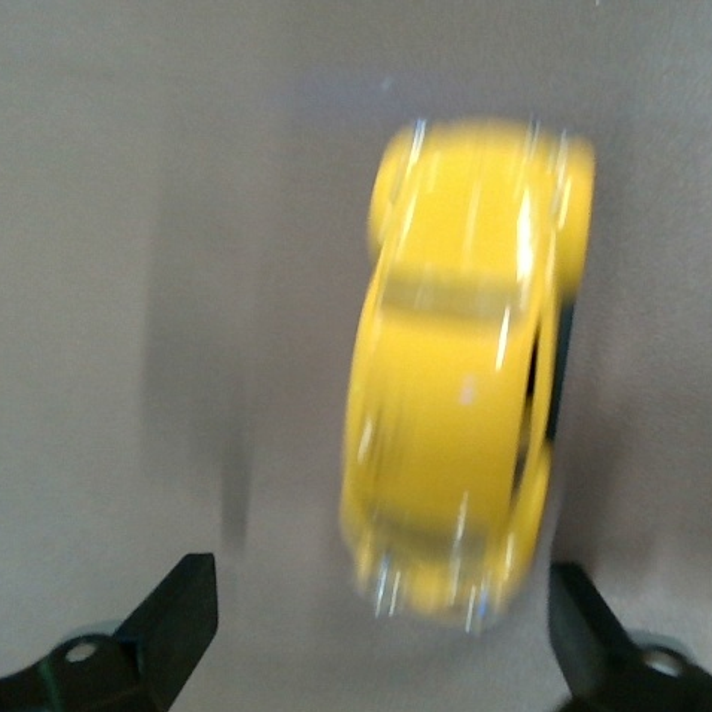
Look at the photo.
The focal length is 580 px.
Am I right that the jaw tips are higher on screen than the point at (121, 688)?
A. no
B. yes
B
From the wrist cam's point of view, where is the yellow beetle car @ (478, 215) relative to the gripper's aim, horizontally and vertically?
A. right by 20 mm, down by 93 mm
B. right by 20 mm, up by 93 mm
B
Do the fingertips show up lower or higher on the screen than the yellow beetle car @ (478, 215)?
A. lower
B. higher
A
